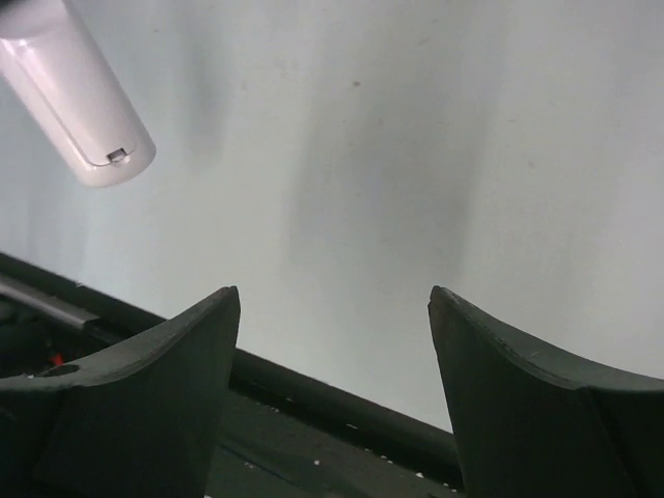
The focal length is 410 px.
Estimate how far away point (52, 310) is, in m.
0.46
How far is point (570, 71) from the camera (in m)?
0.27
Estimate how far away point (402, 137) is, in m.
0.31
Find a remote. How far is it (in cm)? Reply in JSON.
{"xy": [76, 99], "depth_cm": 19.8}
